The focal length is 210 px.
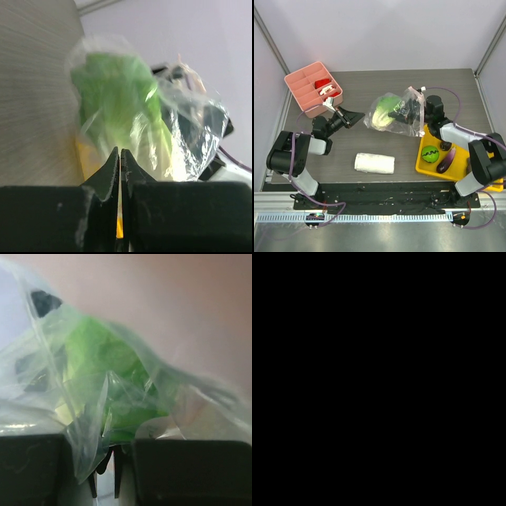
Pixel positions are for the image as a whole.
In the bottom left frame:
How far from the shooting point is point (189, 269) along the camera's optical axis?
262mm

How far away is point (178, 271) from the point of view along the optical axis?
26.2cm

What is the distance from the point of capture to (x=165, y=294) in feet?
0.855

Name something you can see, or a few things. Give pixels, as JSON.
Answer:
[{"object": "cabbage", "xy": [104, 374]}]

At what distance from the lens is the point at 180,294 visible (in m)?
0.261

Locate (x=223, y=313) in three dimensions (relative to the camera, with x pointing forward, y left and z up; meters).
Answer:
(0.257, -0.119, 0.081)

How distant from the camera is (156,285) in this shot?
0.260 meters

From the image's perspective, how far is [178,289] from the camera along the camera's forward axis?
26.1 cm

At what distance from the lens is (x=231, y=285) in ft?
0.838

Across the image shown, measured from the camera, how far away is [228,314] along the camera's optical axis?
0.257 m
